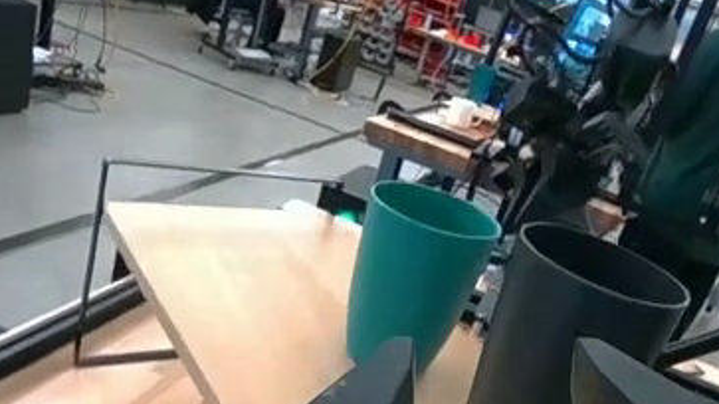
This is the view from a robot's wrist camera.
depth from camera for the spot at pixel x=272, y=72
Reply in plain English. 6.30 meters.
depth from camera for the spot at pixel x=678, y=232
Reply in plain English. 1.76 meters.
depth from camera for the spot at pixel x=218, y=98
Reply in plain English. 5.14 meters.
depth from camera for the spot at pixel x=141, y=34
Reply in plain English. 6.00 meters.
